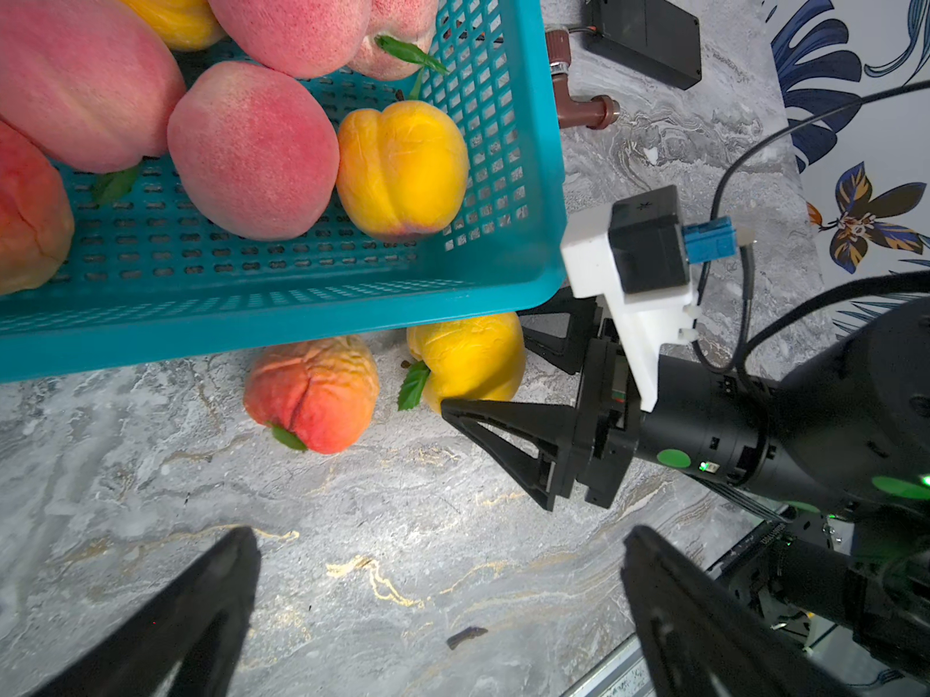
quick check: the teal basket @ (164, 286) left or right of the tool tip left
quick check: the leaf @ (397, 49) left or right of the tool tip left
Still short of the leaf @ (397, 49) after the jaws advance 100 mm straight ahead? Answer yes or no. yes
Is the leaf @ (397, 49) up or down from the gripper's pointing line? up
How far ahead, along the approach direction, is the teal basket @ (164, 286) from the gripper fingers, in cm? 14.6
